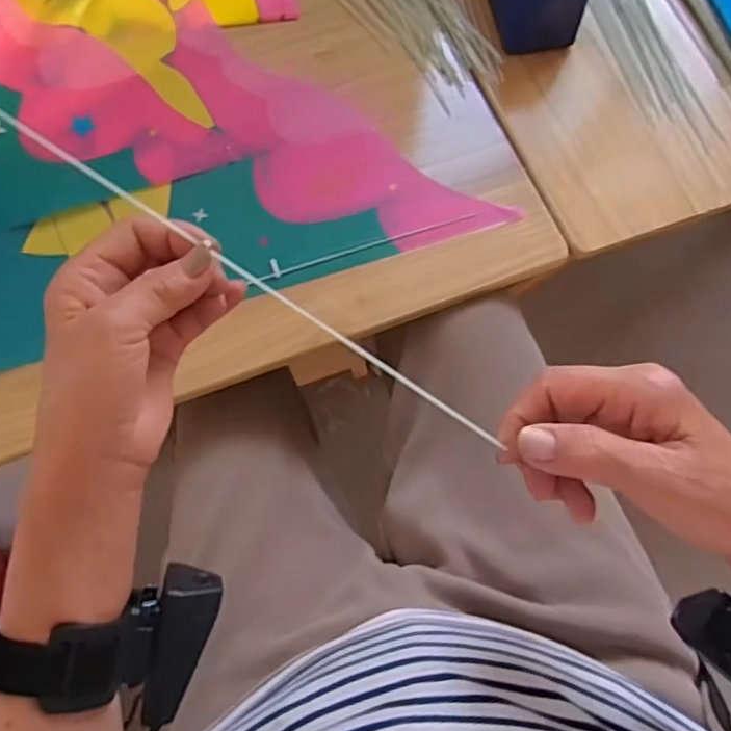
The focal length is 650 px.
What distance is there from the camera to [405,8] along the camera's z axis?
640mm

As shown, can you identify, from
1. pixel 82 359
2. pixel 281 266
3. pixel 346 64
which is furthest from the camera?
pixel 346 64

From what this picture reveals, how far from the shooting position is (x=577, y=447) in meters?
0.29

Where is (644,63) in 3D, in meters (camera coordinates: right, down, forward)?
(0.273, -0.298, 0.631)

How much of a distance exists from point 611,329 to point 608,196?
0.78 metres

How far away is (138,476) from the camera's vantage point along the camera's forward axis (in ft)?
1.00

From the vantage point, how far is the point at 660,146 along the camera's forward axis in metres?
0.60

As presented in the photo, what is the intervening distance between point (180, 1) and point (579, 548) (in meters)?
0.63

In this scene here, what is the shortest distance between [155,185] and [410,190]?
234 mm

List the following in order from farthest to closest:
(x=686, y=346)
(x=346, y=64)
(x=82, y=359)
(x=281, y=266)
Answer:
1. (x=686, y=346)
2. (x=346, y=64)
3. (x=281, y=266)
4. (x=82, y=359)

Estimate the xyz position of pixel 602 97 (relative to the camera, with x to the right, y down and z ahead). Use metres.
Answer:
(0.228, -0.261, 0.621)

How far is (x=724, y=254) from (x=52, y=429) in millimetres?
1237

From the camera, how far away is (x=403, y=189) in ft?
1.91

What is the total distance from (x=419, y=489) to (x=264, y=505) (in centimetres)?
12.1

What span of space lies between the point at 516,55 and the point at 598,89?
8.6cm

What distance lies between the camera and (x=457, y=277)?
56.4 cm

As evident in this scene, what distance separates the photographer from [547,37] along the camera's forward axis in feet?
2.02

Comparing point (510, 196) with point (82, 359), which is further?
point (510, 196)

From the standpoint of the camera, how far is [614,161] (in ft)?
1.97

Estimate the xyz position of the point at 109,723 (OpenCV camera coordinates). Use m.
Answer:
(-0.118, 0.163, 0.310)

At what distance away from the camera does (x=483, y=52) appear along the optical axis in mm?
628

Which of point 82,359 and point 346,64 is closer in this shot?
point 82,359

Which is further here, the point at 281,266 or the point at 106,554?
the point at 281,266
